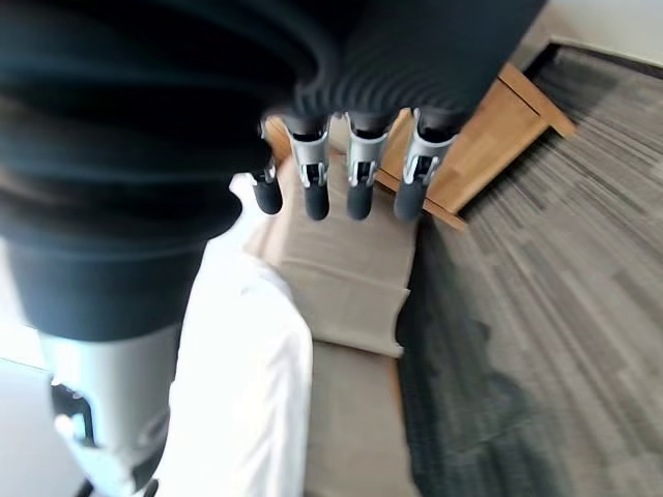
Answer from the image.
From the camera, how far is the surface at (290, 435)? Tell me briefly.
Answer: Around 42.0 cm.
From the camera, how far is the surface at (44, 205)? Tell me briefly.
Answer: Around 6.1 cm.
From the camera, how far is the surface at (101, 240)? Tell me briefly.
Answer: Around 6.4 cm.
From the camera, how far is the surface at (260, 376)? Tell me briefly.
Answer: Around 47.2 cm.
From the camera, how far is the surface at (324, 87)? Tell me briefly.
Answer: Around 7.4 cm.
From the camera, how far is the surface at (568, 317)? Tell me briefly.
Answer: Around 65.2 cm.
